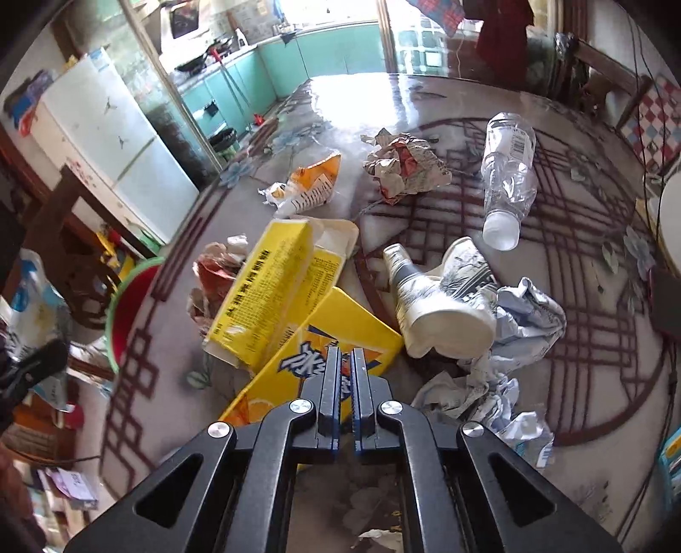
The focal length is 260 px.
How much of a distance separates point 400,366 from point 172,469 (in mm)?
158

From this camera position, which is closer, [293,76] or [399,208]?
[399,208]

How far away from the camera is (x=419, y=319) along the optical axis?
4.92 inches

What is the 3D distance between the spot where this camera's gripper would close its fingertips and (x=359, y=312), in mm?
38

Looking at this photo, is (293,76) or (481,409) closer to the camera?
(481,409)

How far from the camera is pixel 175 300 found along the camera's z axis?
25.4 cm

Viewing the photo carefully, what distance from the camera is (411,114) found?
13.06 inches

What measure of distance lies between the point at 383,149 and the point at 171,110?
177.9 cm

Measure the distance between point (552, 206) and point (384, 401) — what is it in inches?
11.17

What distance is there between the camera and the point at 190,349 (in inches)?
8.69

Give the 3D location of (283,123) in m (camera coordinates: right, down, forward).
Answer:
(-0.104, -0.292, 0.393)

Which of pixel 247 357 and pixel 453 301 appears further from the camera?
pixel 247 357

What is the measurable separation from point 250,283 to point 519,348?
18.0 centimetres

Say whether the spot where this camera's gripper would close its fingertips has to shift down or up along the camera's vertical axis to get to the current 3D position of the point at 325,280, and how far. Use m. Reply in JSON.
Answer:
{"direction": "up", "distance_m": 0.041}

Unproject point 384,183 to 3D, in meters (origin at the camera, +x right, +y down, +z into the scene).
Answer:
(0.039, -0.094, 0.224)

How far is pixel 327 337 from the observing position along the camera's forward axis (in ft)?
0.497

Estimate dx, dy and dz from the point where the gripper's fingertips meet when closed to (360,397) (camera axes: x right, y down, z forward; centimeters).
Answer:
(0.6, 0.2, -4.2)

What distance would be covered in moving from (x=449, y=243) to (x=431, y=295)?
0.108 m

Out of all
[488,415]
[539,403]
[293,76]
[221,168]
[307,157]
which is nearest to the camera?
[488,415]

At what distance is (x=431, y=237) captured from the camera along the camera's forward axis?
223mm

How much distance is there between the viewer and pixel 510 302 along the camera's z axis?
0.130 meters

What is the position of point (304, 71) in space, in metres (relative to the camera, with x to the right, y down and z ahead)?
(-0.368, -2.125, 1.921)

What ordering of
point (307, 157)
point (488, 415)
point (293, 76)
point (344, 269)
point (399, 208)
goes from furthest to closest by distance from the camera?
point (293, 76)
point (307, 157)
point (399, 208)
point (344, 269)
point (488, 415)

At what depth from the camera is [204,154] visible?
1486 mm

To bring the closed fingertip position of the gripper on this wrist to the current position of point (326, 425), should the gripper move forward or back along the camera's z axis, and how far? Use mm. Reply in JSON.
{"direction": "back", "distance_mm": 54}

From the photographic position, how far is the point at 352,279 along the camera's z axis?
219 mm

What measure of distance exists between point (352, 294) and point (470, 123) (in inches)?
12.78
